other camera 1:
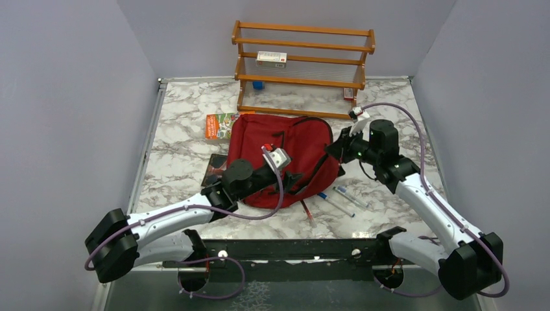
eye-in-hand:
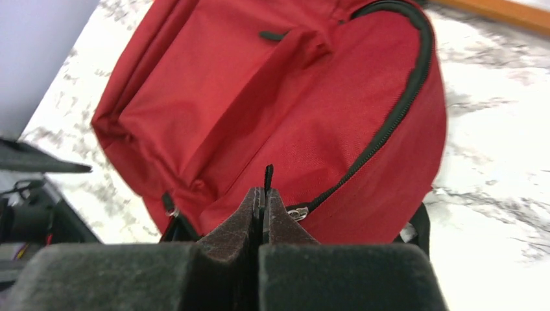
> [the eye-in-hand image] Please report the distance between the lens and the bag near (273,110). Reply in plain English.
326 millimetres from the camera.
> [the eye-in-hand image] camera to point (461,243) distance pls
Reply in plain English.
Looks like 264 millimetres.
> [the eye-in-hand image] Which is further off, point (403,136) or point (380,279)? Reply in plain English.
That would be point (403,136).
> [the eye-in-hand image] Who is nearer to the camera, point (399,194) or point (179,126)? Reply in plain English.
The closer one is point (399,194).
